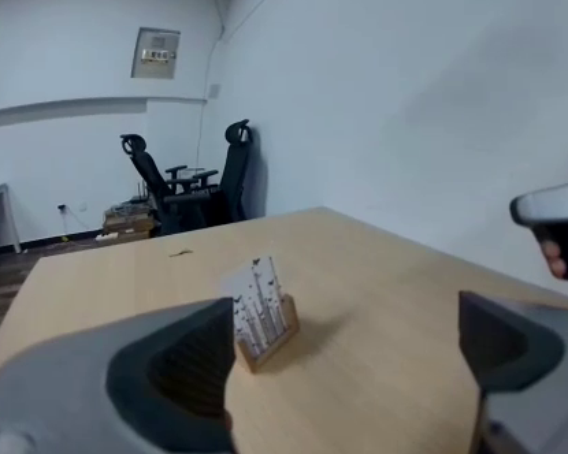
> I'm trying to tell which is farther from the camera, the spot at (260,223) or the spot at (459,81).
spot at (260,223)
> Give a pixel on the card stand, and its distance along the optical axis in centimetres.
(260,322), 26.8 cm
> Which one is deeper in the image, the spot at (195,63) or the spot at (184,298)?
spot at (195,63)
